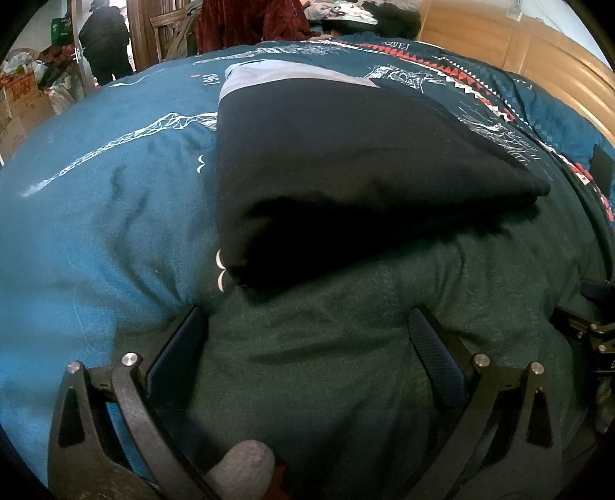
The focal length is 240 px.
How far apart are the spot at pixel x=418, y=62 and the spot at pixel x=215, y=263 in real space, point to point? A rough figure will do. 70 cm.
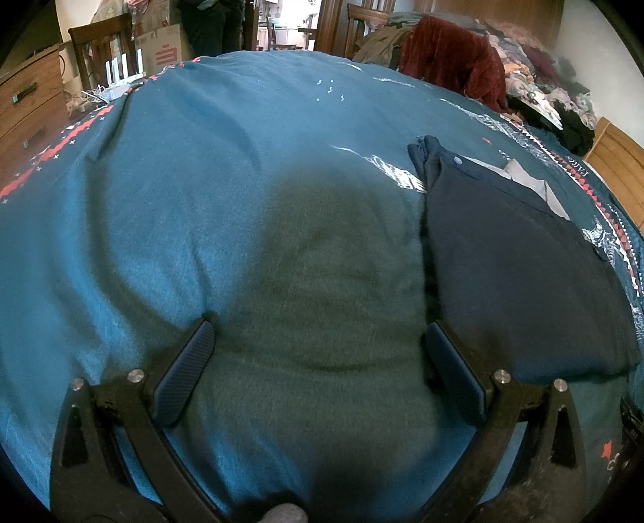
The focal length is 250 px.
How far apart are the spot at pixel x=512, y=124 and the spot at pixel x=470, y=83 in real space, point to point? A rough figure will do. 31 cm.
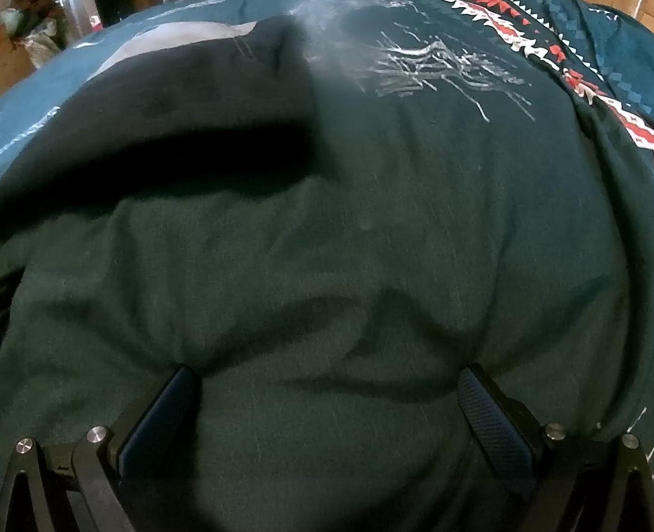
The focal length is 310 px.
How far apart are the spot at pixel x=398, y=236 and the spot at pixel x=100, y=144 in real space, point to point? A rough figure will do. 13 cm.
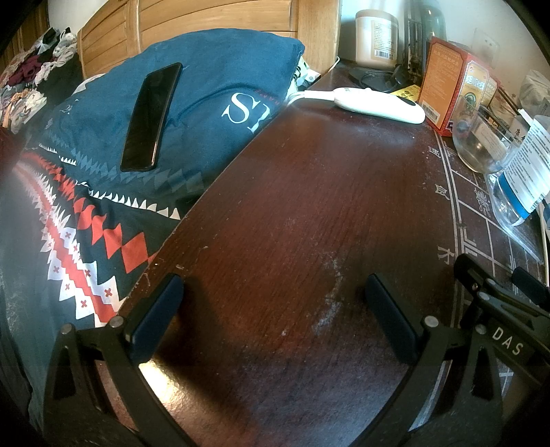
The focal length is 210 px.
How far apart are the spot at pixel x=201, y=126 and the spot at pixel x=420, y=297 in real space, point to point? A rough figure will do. 37 cm.
